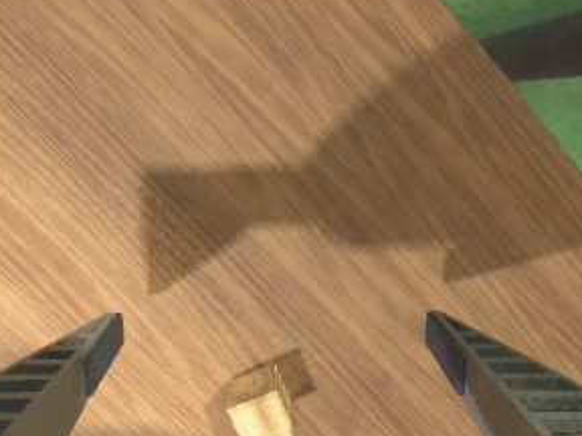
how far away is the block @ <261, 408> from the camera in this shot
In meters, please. 0.180 m
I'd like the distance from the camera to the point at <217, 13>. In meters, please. 0.161 m
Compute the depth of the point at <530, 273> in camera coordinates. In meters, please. 0.201 m
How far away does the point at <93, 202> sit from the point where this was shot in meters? 0.175 m
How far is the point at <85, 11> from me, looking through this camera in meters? 0.156 m
